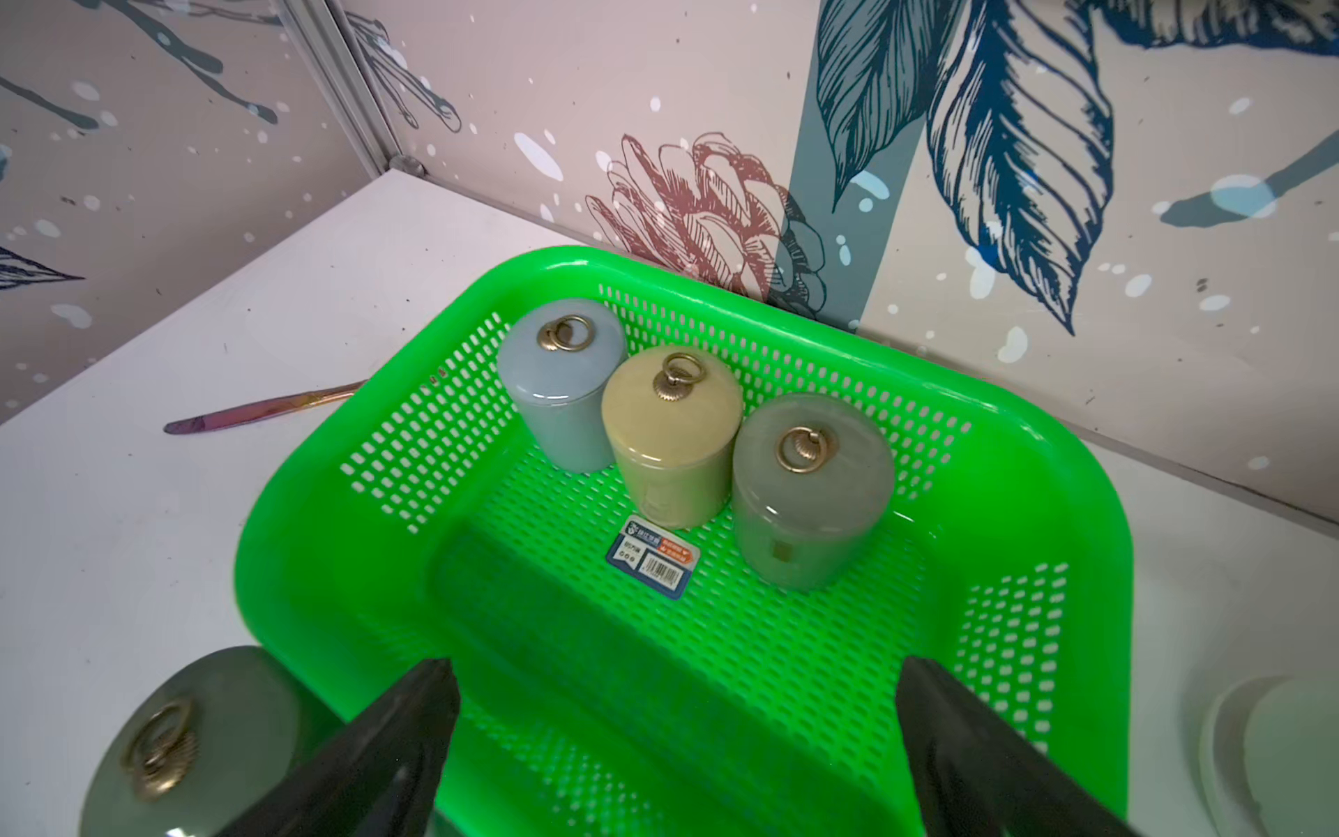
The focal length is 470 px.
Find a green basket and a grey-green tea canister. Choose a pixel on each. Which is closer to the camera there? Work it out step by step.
Green basket: at (704, 713), depth: about 25.7 cm
Grey-green tea canister: at (816, 478), depth: about 22.6 cm
Depths: 22.6 < 25.7
Closer to the camera: grey-green tea canister
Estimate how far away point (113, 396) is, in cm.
41.4
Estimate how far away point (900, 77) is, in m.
0.302
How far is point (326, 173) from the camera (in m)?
0.596
